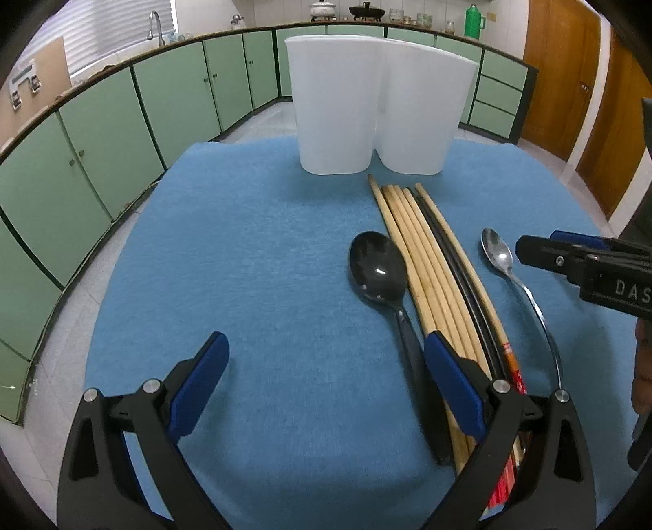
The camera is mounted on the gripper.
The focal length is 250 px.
In the real scene, point (314, 176) and point (441, 340) are separated by 17.2 cm, point to point.
Point (163, 290) appears at a camera distance of 14.6 cm.
The distance between the lens and point (175, 213) is 19.4 cm.
Between point (501, 239) and point (441, 340), the one lying at greater depth is point (501, 239).
